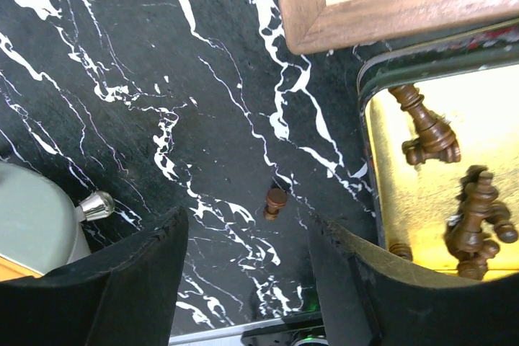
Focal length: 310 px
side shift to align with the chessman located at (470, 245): right 14 cm
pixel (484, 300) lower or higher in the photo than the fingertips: lower
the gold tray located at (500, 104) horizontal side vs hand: right
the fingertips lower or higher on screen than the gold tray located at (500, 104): lower
